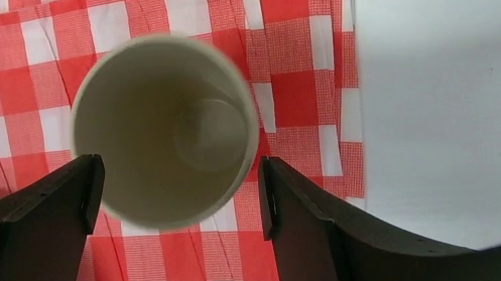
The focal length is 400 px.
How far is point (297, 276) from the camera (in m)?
0.101
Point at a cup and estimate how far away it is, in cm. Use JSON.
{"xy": [163, 107], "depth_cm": 23.0}
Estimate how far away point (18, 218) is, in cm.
8.7
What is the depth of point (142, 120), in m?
0.213
